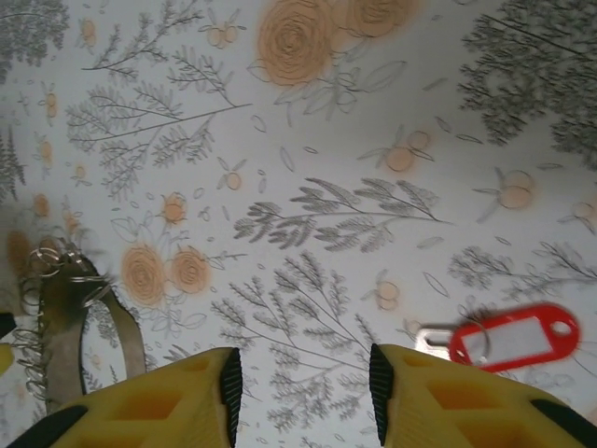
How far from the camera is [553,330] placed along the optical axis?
0.463 feet

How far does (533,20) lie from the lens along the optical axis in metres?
0.133

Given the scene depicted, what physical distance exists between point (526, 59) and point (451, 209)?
6.2 cm

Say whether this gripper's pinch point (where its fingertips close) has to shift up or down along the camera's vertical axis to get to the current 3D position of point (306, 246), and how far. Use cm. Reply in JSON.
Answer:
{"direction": "up", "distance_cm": 2.4}

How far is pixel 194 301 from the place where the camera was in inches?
8.77

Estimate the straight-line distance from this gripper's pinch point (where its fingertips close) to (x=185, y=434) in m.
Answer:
0.043

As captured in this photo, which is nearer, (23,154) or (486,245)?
(486,245)

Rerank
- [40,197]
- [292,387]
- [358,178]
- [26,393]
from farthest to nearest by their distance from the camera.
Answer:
[26,393] > [40,197] > [292,387] > [358,178]

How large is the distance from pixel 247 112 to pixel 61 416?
0.522 feet

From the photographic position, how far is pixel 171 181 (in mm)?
220

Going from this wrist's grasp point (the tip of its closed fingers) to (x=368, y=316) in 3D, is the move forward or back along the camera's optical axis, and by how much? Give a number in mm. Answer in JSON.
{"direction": "forward", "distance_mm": 81}

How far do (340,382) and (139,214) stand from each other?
0.526ft

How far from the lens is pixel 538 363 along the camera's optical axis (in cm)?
14.5

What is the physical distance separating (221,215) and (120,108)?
102 millimetres

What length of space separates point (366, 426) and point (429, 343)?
5.7cm

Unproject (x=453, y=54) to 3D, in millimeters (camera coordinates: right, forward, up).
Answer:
(62, 146, 68)

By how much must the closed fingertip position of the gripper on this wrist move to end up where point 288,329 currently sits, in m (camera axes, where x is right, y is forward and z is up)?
(-0.008, 0.102, -0.021)

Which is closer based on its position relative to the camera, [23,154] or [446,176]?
[446,176]

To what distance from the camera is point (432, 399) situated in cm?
6.4

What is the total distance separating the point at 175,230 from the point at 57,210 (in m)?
0.120

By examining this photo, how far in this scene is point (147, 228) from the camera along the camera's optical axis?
0.233 m

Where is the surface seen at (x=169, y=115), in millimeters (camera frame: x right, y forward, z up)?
(-78, 214, 64)

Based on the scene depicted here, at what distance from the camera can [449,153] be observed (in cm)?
15.1

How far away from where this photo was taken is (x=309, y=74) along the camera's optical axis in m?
0.173

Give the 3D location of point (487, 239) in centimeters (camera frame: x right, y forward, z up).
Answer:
(7.6, 14.8, -0.6)

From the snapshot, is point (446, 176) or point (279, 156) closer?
point (446, 176)

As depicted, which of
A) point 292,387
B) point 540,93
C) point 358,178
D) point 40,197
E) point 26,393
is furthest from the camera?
point 26,393
